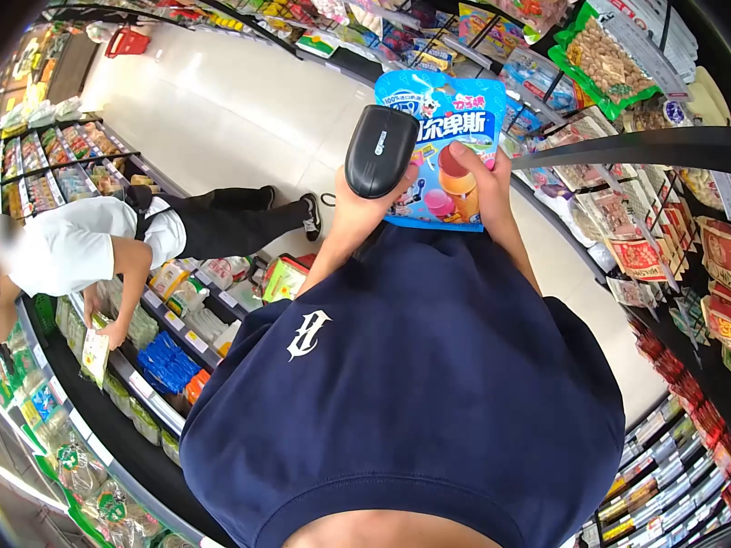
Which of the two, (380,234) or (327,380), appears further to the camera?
(380,234)

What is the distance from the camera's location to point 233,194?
126.2 cm

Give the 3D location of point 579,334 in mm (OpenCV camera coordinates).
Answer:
(258, 68, 262)

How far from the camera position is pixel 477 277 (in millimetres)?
272

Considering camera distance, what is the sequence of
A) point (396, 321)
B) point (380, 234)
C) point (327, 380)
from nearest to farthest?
point (327, 380)
point (396, 321)
point (380, 234)

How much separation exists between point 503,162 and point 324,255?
0.851 ft

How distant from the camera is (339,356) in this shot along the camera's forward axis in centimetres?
22.8

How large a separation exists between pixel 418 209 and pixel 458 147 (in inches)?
3.83

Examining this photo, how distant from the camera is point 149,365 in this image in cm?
78.7

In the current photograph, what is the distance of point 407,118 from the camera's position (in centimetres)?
25.9

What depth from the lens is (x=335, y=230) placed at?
34.0 cm

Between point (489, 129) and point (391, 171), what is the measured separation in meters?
0.140

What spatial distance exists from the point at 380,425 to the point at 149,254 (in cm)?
67.7

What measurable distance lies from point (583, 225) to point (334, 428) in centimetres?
116.8

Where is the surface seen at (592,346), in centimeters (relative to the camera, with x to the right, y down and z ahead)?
(27.1, 8.1, 24.7)

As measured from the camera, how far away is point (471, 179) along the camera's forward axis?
0.317 meters

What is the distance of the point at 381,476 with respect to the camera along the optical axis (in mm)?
136

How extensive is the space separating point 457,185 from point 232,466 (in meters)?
0.370

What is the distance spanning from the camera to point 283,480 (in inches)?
5.65

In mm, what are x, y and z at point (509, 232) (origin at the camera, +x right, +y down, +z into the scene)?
(186, -56, 332)

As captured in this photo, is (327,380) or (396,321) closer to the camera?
(327,380)

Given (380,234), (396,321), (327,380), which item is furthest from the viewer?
(380,234)
